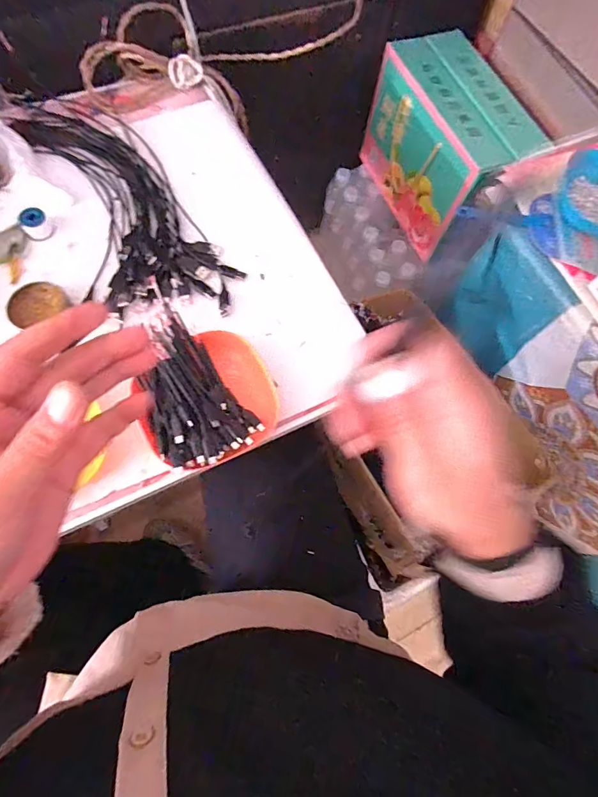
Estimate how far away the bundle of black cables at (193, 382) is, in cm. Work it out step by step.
Opposite edges: (150, 279), (263, 430)
Physical size: about 19.6 cm
Size in pixels = sqrt((263 - 150)^2 + (430 - 279)^2) = 189 px
Focal length: about 420 px
Distance = focal length * physical size / size in pixels = 420 * 19.6 / 189 = 43.6 cm
